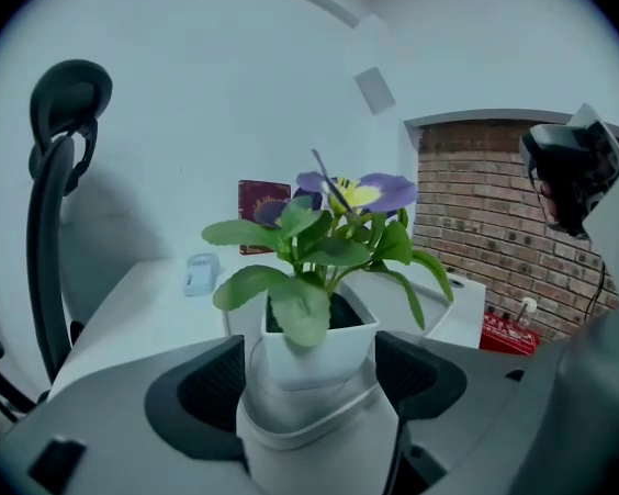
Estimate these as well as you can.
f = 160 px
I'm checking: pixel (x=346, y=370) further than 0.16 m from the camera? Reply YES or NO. NO
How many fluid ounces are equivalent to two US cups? 16 US fluid ounces
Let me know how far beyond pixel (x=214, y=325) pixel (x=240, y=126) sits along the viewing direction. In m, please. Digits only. 0.252
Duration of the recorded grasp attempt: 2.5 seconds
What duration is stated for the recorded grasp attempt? The stated duration of the recorded grasp attempt is 2.5 seconds.
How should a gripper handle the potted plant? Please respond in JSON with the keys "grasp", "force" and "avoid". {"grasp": "opposite sides of the pot", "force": "gentle but secure", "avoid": "squeezing the leaves or petals and tilting the pot"}
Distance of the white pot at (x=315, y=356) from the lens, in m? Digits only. 0.077
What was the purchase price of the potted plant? The photo cannot tell.
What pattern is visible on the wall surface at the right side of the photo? The wall surface shows a pattern of reddish-brown bricks laid in rows with visible mortar lines.
